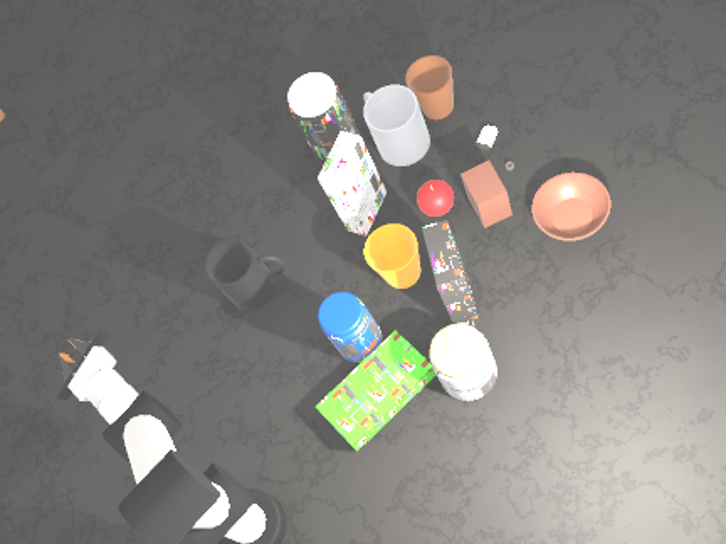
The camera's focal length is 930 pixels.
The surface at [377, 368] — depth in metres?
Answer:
1.4 m
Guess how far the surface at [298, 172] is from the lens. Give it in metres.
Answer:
1.7 m
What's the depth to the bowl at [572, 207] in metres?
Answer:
1.5 m
